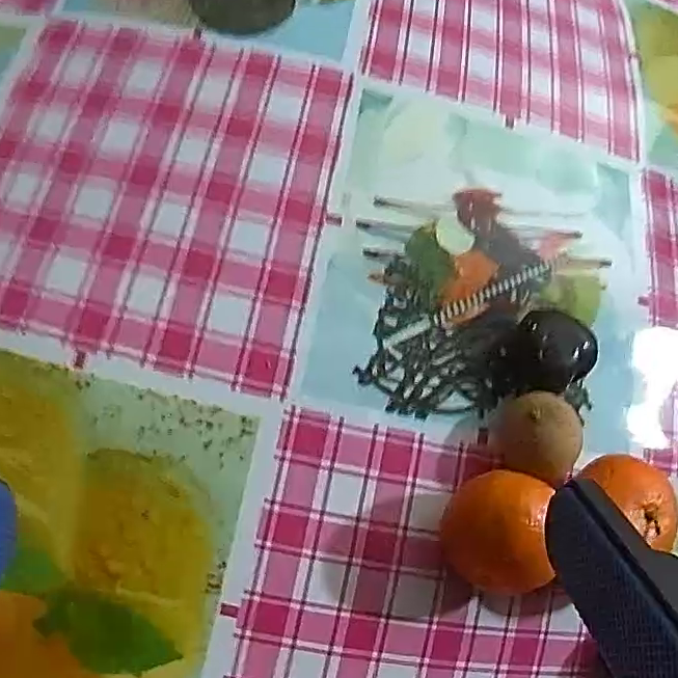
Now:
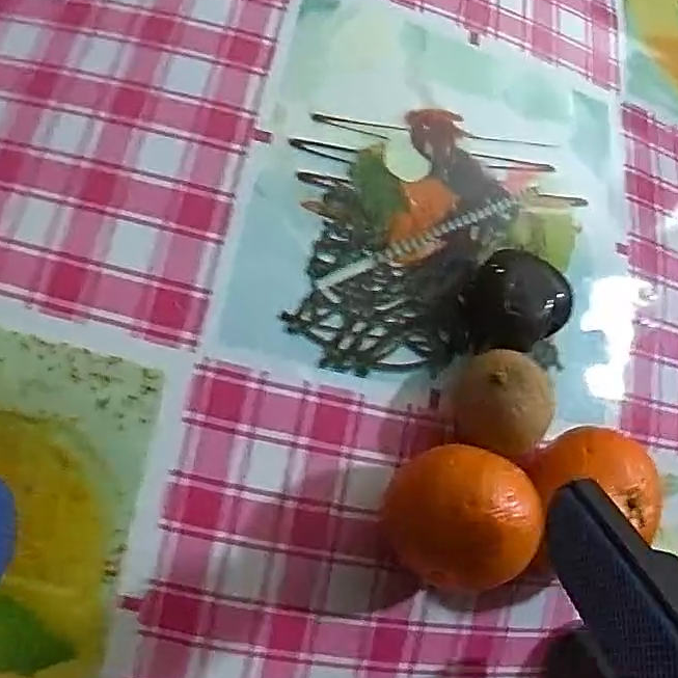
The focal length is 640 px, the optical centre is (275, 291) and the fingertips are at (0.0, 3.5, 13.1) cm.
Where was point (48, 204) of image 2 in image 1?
[155, 279]
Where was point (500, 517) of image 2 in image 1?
[535, 529]
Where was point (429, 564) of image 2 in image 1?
[478, 571]
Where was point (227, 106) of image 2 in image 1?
[303, 194]
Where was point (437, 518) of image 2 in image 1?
[484, 533]
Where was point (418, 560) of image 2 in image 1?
[470, 569]
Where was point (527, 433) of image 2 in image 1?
[560, 461]
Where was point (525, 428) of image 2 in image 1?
[558, 456]
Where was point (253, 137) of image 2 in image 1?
[326, 220]
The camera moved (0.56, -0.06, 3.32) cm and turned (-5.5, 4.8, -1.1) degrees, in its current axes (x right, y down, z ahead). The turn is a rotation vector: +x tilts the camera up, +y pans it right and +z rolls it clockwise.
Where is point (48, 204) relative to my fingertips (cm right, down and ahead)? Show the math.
Same point in image 1: (155, 279)
Lens distortion: too large to triangulate
Depth: about 15.6 cm
Right of the camera: about -5.8 cm
Down from the camera: about -2.3 cm
From the fingertips = (right, down, depth) - fingertips = (-5.8, -2.3, 15.6) - (0.0, 3.5, 13.1) = (-5.8, -5.8, 2.5) cm
Between the fingers? no
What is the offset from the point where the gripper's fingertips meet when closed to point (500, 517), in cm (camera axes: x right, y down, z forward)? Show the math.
Same point in image 1: (535, 529)
Lens distortion: too large to triangulate
Depth: about 12.1 cm
Right of the camera: about 4.7 cm
Down from the camera: about 4.7 cm
From the fingertips = (right, down, depth) - fingertips = (4.7, 4.7, 12.1) - (0.0, 3.5, 13.1) = (4.7, 1.2, -1.0) cm
Between the fingers? maybe
